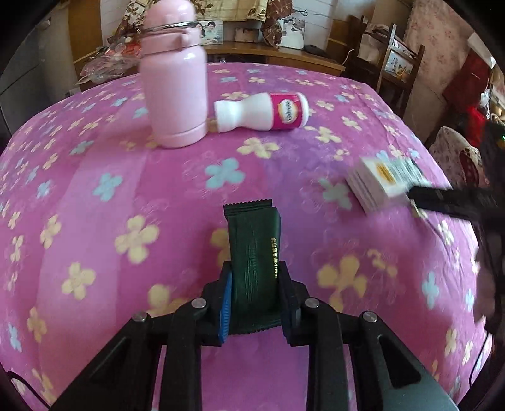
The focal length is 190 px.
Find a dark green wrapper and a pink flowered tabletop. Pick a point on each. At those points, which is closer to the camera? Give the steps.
Dark green wrapper: at (255, 266), depth: about 10.6 cm
Pink flowered tabletop: at (95, 190), depth: about 15.7 cm
Depths: 10.6 < 15.7
Closer to the camera: dark green wrapper
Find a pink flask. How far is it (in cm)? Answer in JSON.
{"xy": [175, 85], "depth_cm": 13.5}
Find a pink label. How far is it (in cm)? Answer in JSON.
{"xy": [288, 111], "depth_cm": 19.4}
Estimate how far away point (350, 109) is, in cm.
31.6
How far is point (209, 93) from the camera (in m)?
0.284
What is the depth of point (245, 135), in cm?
21.6
